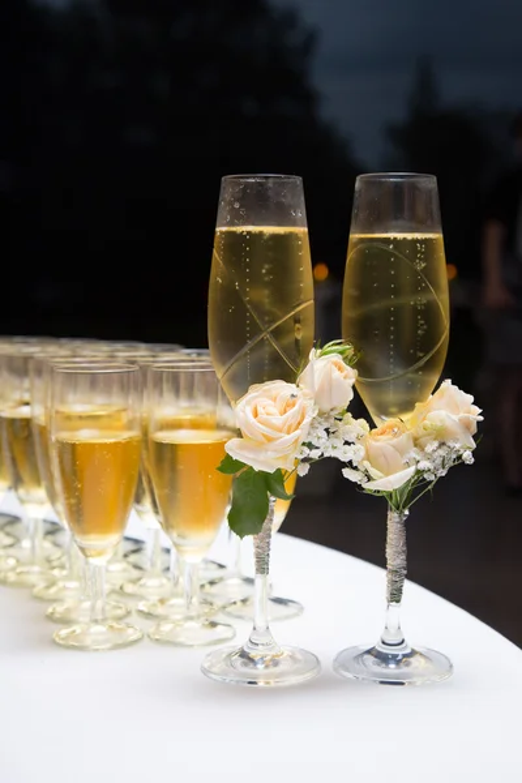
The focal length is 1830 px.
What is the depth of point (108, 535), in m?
0.921
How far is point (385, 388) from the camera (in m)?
0.879
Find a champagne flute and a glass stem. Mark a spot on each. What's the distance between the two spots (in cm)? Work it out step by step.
Champagne flute: pixel (397, 366), depth ≈ 87.2 cm
Glass stem: pixel (262, 589), depth ≈ 86.7 cm
Difference in the image plane ≈ 12.4 cm
Depth difference = 87.2 - 86.7 = 0.5 cm
Total distance = sqrt(difference in the image plane^2 + depth difference^2) = sqrt(12.4^2 + 0.5^2) = 12.4 cm
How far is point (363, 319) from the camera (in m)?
0.872
